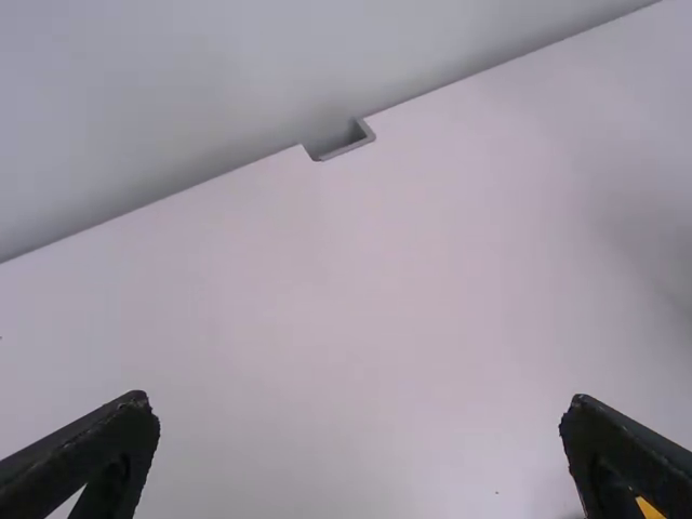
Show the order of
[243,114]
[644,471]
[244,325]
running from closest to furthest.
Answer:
[644,471] → [244,325] → [243,114]

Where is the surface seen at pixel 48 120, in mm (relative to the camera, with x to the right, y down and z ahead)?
(-220, -102, 299)

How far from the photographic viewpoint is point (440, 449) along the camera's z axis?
0.268m

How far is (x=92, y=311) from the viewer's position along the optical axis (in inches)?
12.46

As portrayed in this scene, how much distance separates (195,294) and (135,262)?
61 millimetres

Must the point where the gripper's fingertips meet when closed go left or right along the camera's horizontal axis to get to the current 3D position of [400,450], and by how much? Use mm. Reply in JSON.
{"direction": "right", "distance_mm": 28}

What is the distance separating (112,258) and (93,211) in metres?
0.063

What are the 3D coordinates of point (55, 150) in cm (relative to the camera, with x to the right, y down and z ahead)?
(-22.7, -8.6, 31.7)

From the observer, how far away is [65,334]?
30.8 cm

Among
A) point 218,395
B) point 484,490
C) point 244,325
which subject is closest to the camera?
point 484,490

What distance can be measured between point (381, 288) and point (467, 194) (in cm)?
11.9

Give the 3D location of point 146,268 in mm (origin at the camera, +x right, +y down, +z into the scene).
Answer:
(-166, 4, 335)

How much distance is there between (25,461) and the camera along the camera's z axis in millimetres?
63

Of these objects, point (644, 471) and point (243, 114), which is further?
point (243, 114)

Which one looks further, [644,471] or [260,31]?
[260,31]

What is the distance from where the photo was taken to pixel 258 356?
0.980ft

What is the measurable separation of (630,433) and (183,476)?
0.872 feet

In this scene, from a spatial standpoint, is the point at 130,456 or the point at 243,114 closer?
the point at 130,456

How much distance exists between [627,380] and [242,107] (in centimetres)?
36.7

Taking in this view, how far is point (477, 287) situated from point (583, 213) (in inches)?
4.77

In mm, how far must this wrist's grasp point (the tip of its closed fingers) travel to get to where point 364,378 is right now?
201

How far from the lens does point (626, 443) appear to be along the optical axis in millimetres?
73

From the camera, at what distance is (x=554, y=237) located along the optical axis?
0.344m

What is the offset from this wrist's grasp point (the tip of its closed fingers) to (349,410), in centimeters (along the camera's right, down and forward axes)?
(-0.4, 6.3, 18.6)

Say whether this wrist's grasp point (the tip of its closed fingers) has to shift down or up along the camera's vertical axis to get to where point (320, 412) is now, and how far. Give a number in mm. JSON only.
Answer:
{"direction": "down", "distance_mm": 64}

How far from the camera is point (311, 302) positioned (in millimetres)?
319

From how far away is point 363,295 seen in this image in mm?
321
